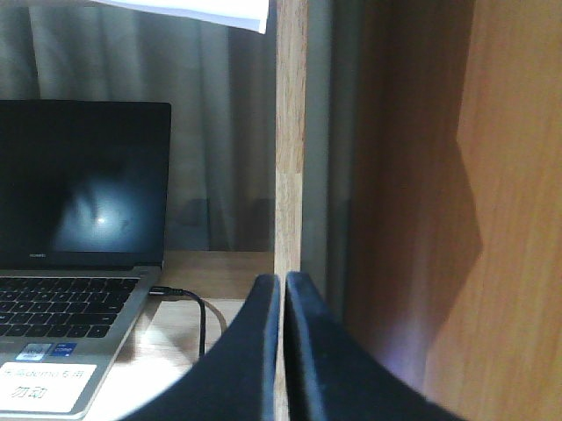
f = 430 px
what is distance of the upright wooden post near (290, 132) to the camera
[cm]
27.2 centimeters
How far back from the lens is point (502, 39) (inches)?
12.6 inches
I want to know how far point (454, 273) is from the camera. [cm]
38.8 centimeters
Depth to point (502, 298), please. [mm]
324 millimeters
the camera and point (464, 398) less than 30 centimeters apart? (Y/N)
N
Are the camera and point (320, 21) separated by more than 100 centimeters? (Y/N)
N
